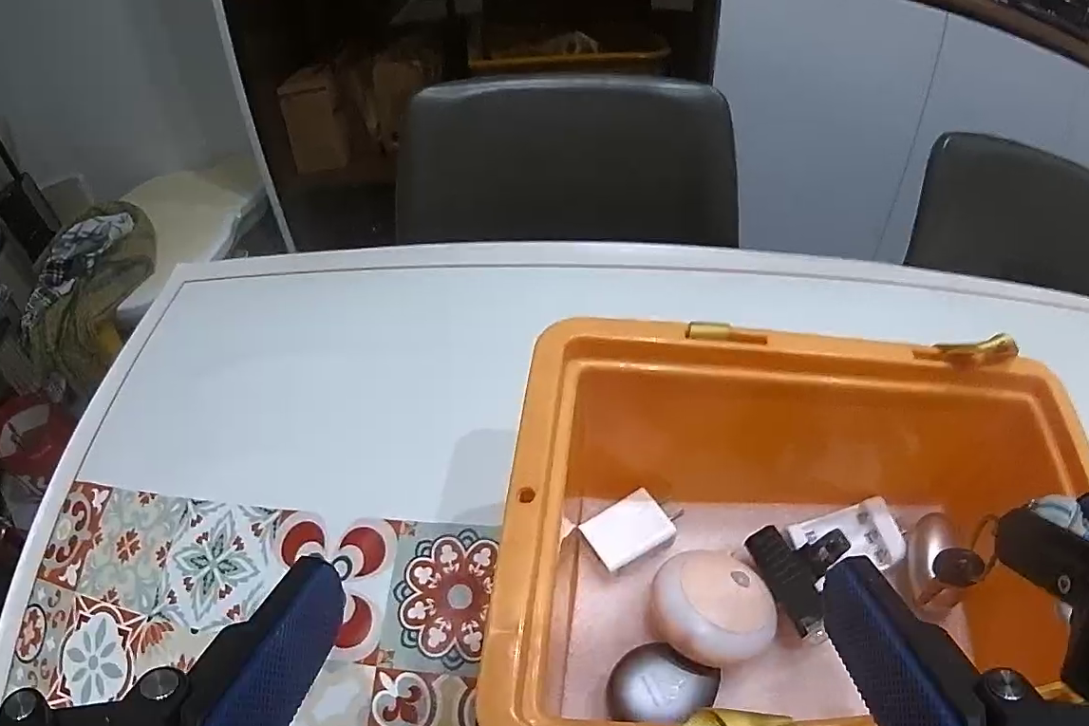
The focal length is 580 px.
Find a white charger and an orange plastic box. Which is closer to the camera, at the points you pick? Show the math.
White charger: pixel (625, 530), depth ~ 32.7 cm
Orange plastic box: pixel (536, 417), depth ~ 24.1 cm
Comparison: 24.1 < 32.7
Closer to the camera: orange plastic box
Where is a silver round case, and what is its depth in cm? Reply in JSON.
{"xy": [662, 686], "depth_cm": 26.6}
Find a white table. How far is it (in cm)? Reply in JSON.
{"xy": [344, 360], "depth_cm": 46.1}
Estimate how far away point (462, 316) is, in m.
0.494
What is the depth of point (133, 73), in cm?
103.2
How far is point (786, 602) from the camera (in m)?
0.288
